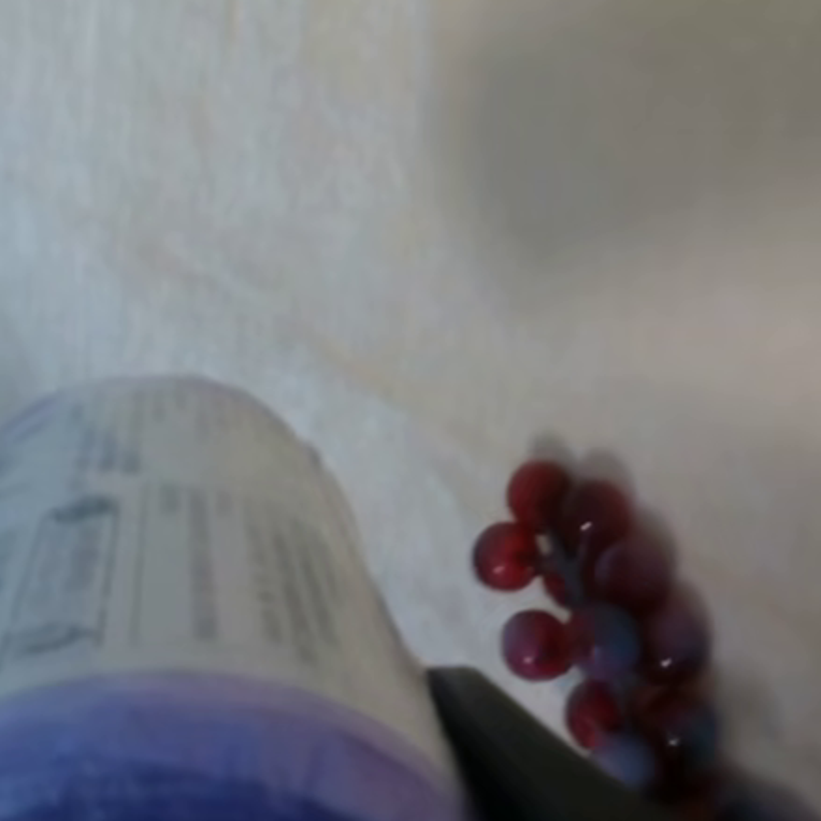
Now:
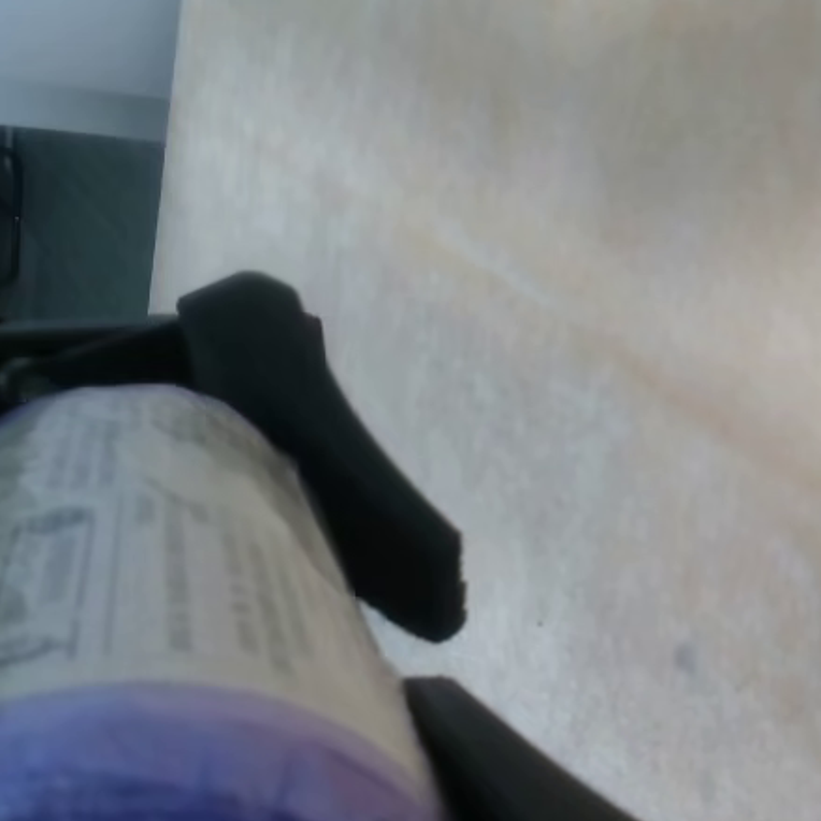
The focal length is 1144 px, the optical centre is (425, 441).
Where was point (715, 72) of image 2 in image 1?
[352, 95]
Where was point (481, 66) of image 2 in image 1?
[182, 95]
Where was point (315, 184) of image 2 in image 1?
[59, 207]
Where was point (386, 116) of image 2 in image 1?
[111, 143]
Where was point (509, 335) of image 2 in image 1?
[225, 328]
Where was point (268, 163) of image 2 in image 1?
[18, 190]
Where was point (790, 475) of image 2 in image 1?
[434, 422]
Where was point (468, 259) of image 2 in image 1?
[188, 264]
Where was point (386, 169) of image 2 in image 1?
[115, 189]
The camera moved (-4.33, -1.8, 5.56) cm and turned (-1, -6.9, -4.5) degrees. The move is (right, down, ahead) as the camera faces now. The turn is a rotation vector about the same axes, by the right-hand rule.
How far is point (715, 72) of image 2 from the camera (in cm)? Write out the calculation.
In image 1: (352, 95)
Lens distortion: small
Without the rotation = (352, 95) rotated by (1, 6.9, 4.5) degrees = (518, 73)
Disparity in x = 518 - 715 = -197 px
Pixels from centre = 518 - 425 = 93 px
Depth = (focal length * move right - pixels from centre * move ahead) / disparity = (1144 * (-4.33) - 93 * 5.56) / (-197) = (-4953.52 - 517.08) / (-197) = -5470.6 / (-197) = 27.8 cm
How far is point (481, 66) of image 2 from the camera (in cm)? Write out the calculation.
In image 1: (182, 95)
Lens distortion: small
Without the rotation = (182, 95) rotated by (1, 6.9, 4.5) degrees = (350, 67)
Disparity in x = 350 - 481 = -131 px
Pixels from centre = 350 - 425 = -75 px
Depth = (focal length * move right - pixels from centre * move ahead) / disparity = (1144 * (-4.33) - (-75) * 5.56) / (-131) = (-4953.52 - (-417)) / (-131) = -4536.52 / (-131) = 34.6 cm
